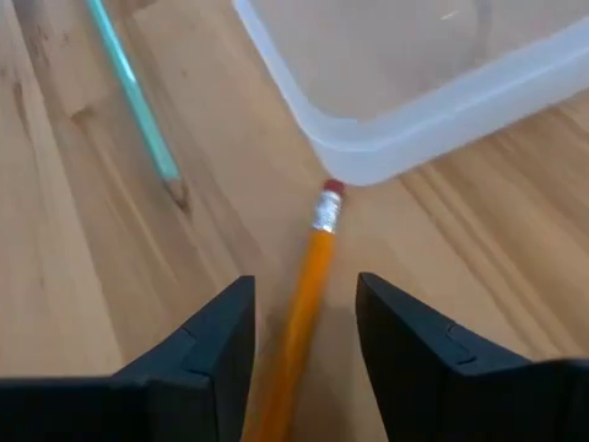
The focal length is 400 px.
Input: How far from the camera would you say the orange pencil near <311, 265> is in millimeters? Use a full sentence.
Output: From where the picture was taken, the orange pencil near <311, 265> is about 125 mm away.
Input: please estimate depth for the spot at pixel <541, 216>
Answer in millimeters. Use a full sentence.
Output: The spot at pixel <541, 216> is at a depth of 133 mm.
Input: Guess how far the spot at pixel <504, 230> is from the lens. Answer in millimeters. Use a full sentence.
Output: From the lens, the spot at pixel <504, 230> is about 132 mm away.
